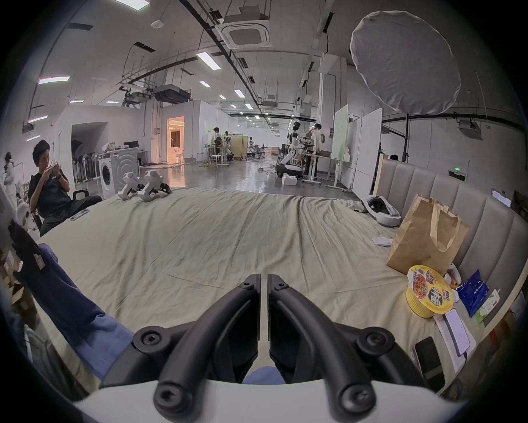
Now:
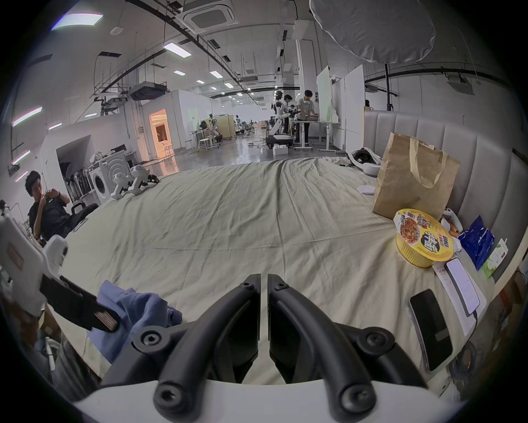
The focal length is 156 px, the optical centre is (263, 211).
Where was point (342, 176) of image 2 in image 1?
[357, 224]
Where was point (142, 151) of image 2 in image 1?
[153, 152]
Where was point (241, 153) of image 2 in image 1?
[248, 175]
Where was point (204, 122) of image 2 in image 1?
[219, 138]
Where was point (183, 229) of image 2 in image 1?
[202, 259]
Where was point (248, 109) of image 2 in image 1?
[262, 133]
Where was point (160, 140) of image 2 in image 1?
[173, 145]
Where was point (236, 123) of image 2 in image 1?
[249, 145]
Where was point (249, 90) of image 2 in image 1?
[267, 115]
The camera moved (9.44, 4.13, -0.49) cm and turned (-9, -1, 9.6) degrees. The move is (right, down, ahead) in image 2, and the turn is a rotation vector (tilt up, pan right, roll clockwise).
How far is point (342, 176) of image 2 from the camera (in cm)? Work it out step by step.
Match in image 1: (357, 224)
Lens distortion: too large to triangulate
Depth ≈ 65.9 cm
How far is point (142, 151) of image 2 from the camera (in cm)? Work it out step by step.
Match in image 1: (153, 152)
Lens distortion: too large to triangulate
Depth ≈ 540.6 cm
